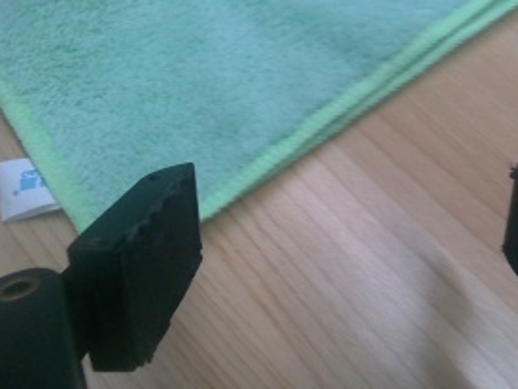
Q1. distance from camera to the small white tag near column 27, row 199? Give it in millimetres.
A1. 138

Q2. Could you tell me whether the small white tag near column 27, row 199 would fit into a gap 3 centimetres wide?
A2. Yes

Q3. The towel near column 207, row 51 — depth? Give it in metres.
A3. 0.16

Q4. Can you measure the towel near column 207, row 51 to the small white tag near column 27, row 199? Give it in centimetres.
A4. 8

